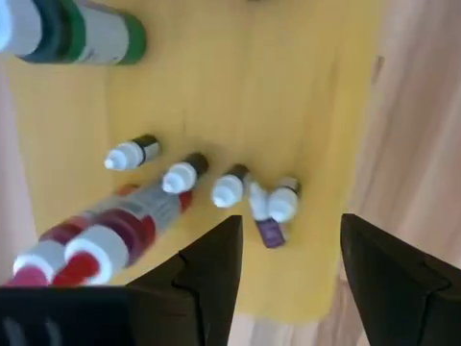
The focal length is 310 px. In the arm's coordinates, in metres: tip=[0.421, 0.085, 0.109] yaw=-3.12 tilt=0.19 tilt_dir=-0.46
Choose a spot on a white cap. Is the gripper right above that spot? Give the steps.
White cap: at (97, 241)
Spot straight below the gripper: (307, 162)
Gap right in the image: about -0.102 m
Gap up in the image: about -0.025 m
Image right, in the arm's axes = (cos(yaw), sin(yaw)) = (cos(-3.12), sin(-3.12)) = (-1.000, -0.022)
Image up, in the arm's axes = (-sin(yaw), cos(yaw)) = (0.022, -1.000)
Move = gap right * image right + gap up * image up = -0.102 * (-1.000, -0.022) + (-0.025) * (0.022, -1.000) = (0.101, 0.027) m
New position = tip + move = (0.421, 0.085) + (0.101, 0.027) = (0.522, 0.112) m
Length of the move = sqrt(0.101^2 + 0.027^2) = 0.105 m
Lined up (within 0.02 m)? 0.105 >= 0.02, so no
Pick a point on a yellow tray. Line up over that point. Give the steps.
Yellow tray: at (245, 87)
Spot straight below the gripper: (307, 162)
Gap right in the image: about -0.043 m
Gap up in the image: about 0.050 m
Image right, in the arm's axes = (cos(yaw), sin(yaw)) = (cos(-3.12), sin(-3.12)) = (-1.000, -0.022)
Image up, in the arm's axes = (-sin(yaw), cos(yaw)) = (0.022, -1.000)
Move = gap right * image right + gap up * image up = -0.043 * (-1.000, -0.022) + 0.050 * (0.022, -1.000) = (0.044, -0.049) m
New position = tip + move = (0.421, 0.085) + (0.044, -0.049) = (0.465, 0.036) m
Length of the move = sqrt(0.044^2 + (-0.049)^2) = 0.066 m
Lined up before moving (within 0.02 m)? 0.066 >= 0.02, so no
